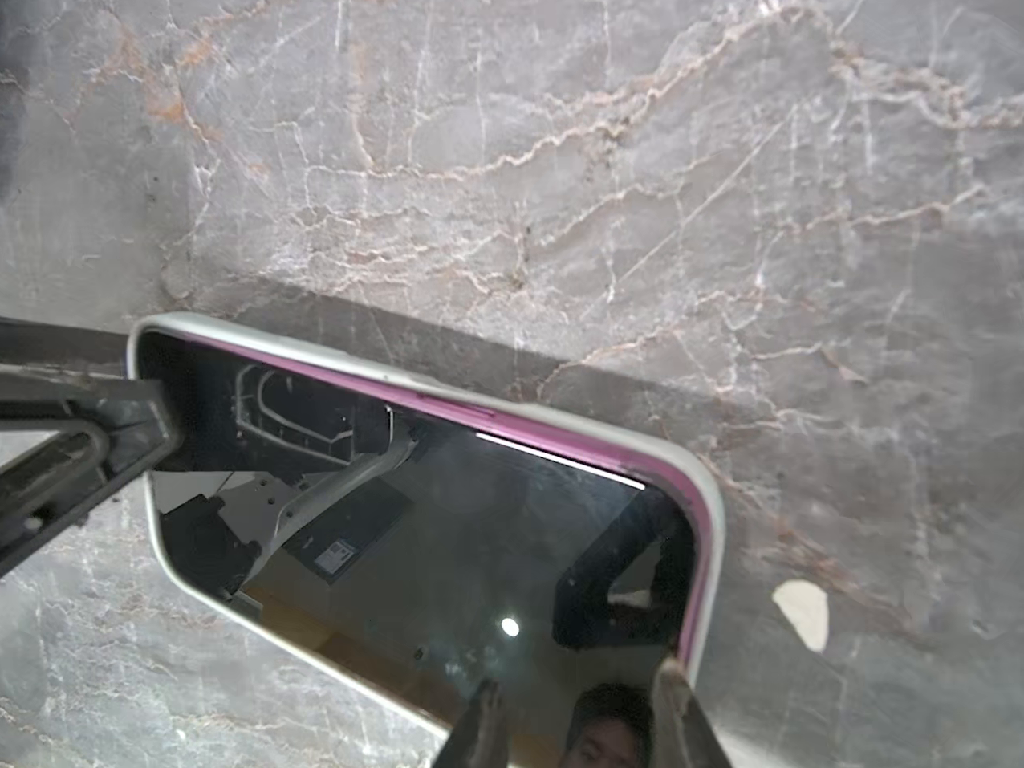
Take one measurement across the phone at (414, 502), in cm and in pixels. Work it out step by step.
True span: about 7.7 cm
Edges: (361, 690), (447, 387)
Span in pixels = sqrt((447 - 361)^2 + (690 - 387)^2) = 315 px
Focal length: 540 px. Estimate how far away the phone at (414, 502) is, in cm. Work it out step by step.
Depth = focal length * true span / span in pixels = 540 * 7.7 / 315 = 13.2 cm
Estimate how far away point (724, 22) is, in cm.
9.3
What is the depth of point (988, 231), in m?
0.083
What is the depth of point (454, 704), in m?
0.127
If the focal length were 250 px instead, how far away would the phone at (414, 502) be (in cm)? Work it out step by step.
Depth = focal length * true span / span in pixels = 250 * 7.7 / 315 = 6.1 cm
